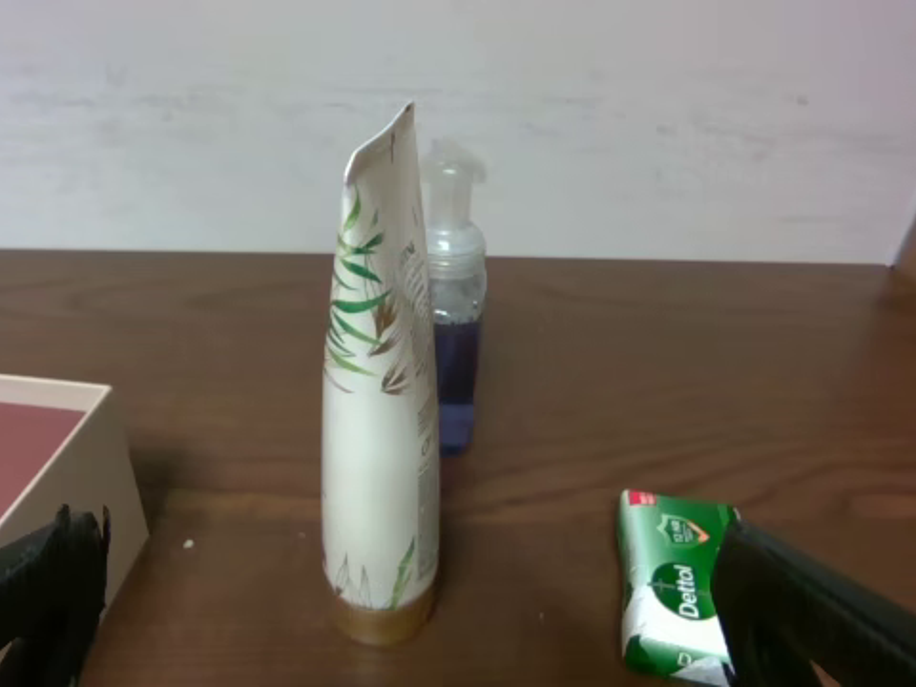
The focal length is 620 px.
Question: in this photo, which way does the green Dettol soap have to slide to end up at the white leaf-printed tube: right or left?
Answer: Left.

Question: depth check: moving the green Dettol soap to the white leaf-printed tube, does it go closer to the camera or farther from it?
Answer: Closer.

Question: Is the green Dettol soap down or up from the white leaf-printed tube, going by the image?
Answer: Down.

